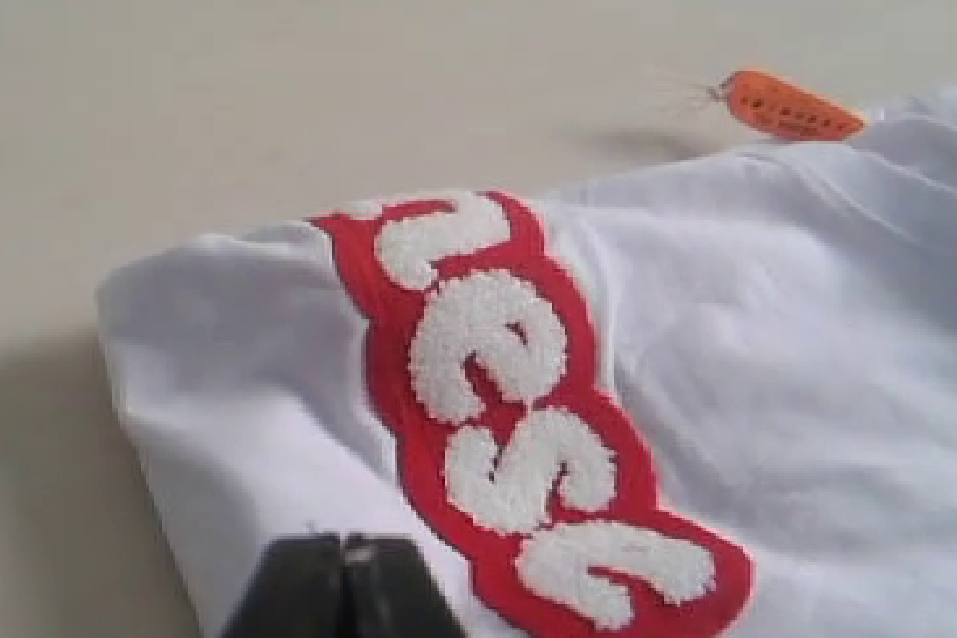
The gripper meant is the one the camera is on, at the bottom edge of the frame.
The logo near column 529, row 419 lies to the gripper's right.
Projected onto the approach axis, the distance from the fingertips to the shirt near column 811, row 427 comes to 0.213 metres.
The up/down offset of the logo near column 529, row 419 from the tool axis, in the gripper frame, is 0.081 metres down.
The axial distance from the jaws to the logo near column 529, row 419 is 0.207 metres.
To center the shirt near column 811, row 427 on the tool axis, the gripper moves 0.127 metres to the right and 0.086 metres down.
